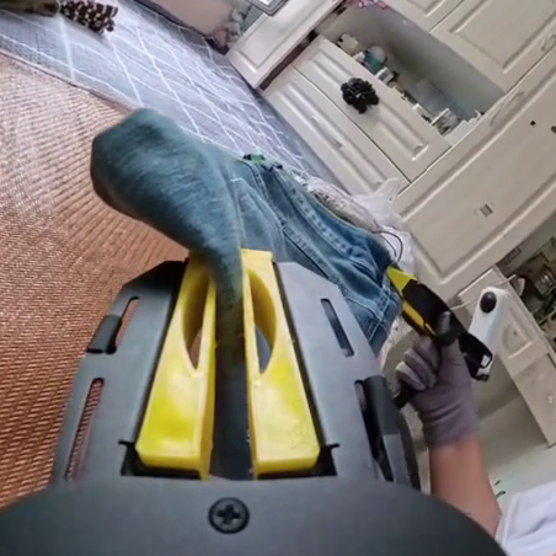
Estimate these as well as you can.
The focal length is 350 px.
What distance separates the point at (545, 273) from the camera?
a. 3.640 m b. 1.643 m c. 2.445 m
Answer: c. 2.445 m
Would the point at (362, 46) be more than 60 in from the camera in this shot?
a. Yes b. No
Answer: a. Yes
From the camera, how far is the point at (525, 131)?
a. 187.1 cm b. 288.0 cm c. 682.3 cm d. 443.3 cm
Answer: a. 187.1 cm
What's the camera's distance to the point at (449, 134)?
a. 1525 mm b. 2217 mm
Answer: b. 2217 mm
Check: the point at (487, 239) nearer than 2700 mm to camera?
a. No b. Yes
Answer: b. Yes
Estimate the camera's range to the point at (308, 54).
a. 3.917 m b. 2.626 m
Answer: b. 2.626 m
